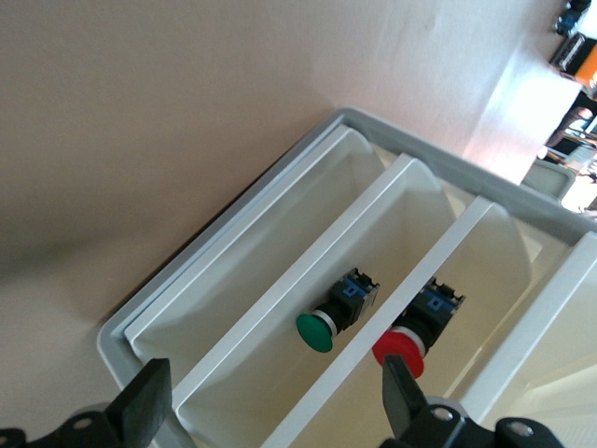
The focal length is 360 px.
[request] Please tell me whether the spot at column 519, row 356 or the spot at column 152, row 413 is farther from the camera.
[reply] the spot at column 519, row 356
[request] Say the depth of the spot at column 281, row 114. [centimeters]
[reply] 28.4 centimeters
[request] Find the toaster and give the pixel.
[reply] not in view
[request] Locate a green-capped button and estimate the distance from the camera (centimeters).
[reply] column 317, row 332, 29.9 centimeters
